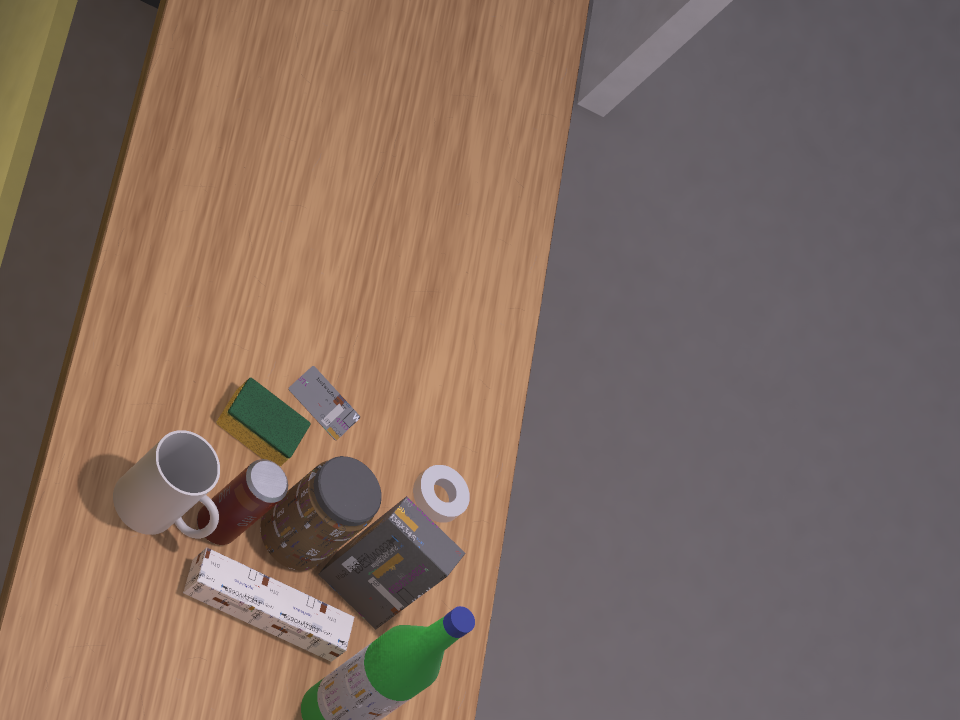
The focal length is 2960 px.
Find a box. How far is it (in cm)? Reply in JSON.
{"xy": [268, 604], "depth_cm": 336.8}
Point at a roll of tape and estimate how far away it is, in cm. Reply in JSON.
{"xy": [450, 486], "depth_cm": 361.1}
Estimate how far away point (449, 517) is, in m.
3.585
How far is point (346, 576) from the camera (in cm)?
344.3
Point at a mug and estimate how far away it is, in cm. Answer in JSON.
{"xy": [169, 485], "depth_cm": 327.6}
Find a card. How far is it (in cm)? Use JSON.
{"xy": [324, 403], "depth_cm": 358.1}
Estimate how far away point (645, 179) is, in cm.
513.6
